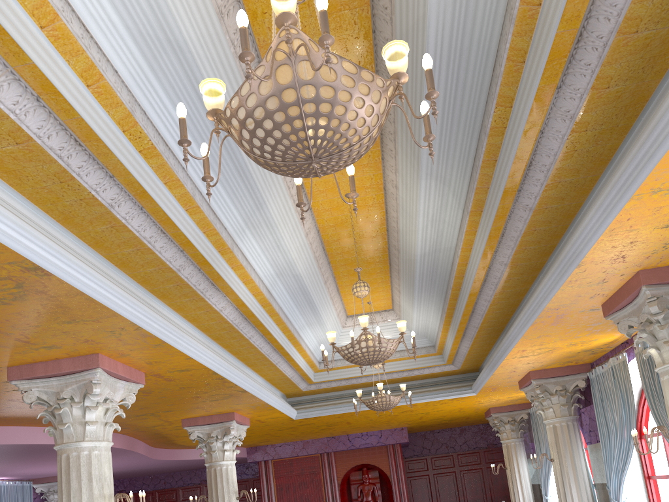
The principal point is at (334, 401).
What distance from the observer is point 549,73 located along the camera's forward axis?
3.47 m

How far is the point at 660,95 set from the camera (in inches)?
143

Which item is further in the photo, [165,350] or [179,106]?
[165,350]

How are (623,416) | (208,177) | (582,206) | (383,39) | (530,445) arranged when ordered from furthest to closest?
(530,445) > (623,416) > (582,206) > (383,39) > (208,177)

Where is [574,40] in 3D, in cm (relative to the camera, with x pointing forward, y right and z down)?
(322, 138, -208)

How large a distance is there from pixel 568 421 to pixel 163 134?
833 cm

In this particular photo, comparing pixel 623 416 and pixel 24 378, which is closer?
pixel 24 378

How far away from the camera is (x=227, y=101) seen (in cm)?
428

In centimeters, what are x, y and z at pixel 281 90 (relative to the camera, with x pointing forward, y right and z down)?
(209, -20, -116)

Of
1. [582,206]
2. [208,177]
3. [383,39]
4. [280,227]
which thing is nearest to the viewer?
[208,177]

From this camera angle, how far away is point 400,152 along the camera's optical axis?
5443 mm

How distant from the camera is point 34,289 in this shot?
4138mm

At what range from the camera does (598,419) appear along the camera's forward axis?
9.57 meters

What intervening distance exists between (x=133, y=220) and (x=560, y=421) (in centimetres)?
814

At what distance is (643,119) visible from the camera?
12.7 feet

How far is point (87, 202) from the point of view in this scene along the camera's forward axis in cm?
409

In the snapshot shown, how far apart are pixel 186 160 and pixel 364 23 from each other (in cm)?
282

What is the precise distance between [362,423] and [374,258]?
675 cm

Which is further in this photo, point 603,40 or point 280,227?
point 280,227

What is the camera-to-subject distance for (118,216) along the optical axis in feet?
14.2

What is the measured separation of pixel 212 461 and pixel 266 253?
519 cm

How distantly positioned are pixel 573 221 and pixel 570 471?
571 cm

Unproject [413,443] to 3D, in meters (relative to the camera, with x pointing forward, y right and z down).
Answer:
(19.04, 2.68, 1.43)
